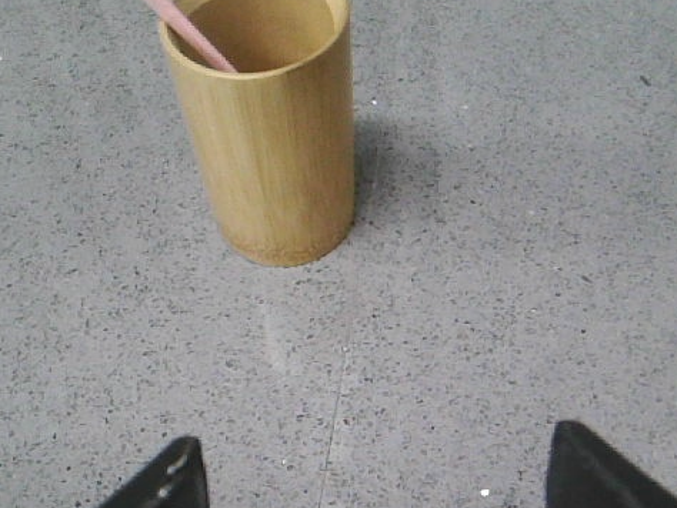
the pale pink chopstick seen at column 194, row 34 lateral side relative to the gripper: Left
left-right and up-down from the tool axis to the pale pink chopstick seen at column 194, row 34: Left by 7.9 cm, up by 6.7 cm
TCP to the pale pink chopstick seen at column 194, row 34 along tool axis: 21.9 cm
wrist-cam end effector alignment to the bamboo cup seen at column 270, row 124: Left by 4.7 cm, up by 3.2 cm
